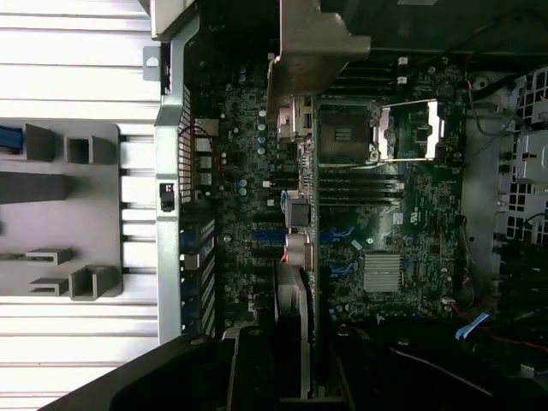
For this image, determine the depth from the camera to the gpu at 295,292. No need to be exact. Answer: approx. 0.13 metres
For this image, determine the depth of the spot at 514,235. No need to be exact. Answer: approx. 0.39 metres
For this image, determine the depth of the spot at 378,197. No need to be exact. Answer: approx. 0.39 metres
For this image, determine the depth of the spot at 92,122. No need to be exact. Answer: approx. 0.39 metres
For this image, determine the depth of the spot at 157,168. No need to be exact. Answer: approx. 0.23 metres
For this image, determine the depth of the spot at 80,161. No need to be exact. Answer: approx. 0.37 metres
